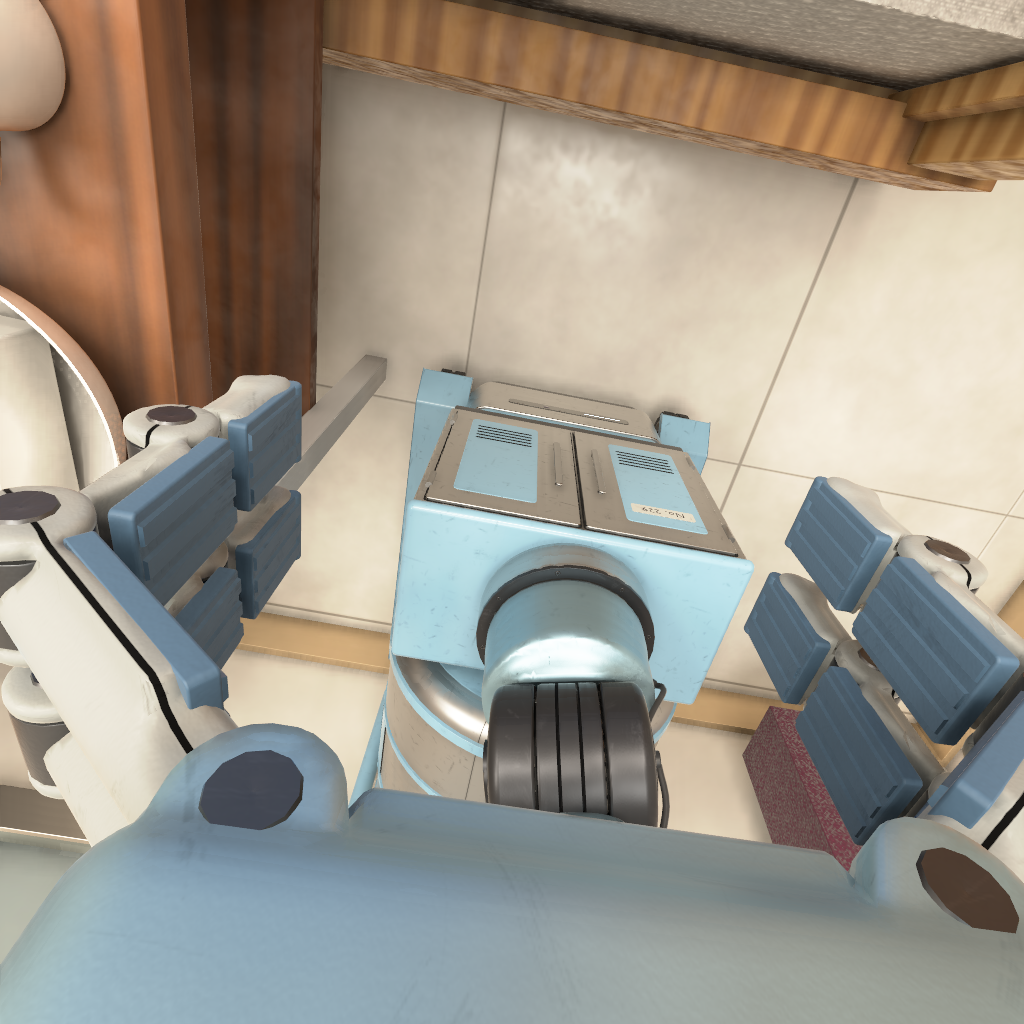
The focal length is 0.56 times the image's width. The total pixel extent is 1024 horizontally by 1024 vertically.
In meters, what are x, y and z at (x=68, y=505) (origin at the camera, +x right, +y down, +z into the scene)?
(-0.058, -0.001, 0.077)

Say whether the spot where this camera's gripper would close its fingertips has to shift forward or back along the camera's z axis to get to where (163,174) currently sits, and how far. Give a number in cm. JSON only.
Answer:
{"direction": "forward", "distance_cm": 20.8}

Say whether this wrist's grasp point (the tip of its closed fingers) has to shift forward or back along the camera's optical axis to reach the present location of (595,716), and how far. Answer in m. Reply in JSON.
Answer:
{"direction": "forward", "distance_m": 0.336}

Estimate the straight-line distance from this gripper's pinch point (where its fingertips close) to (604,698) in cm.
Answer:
39.2

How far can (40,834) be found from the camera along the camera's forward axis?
0.96 metres

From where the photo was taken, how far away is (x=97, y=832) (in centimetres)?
7.7

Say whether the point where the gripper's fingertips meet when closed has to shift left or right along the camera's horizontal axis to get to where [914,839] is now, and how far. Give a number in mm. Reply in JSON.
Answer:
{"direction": "right", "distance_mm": 30}

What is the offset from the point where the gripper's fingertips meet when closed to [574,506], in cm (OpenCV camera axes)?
(6.7, -0.8, 56.7)

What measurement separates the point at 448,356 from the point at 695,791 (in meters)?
1.07

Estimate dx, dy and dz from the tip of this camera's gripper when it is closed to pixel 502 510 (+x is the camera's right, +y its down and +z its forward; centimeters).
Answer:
(-1.9, -0.3, 52.6)

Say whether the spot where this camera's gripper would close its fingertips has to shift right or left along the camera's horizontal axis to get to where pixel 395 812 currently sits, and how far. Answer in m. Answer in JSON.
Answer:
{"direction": "left", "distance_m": 0.018}

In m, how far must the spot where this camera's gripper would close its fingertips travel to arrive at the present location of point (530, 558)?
0.50

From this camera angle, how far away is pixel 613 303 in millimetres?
1114

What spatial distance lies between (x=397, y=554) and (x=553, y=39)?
3.349 feet

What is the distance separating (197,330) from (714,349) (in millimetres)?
965

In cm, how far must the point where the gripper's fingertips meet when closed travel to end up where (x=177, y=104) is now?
38.5

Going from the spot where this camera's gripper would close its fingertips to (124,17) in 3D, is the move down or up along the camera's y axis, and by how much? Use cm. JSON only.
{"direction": "up", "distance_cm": 26.1}

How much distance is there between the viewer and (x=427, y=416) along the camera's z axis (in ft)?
3.54

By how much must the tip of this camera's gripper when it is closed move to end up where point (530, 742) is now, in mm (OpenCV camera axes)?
(7, 183, 326)

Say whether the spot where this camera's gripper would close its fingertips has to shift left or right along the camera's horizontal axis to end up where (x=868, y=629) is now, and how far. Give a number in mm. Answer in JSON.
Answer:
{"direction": "right", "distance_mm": 60}
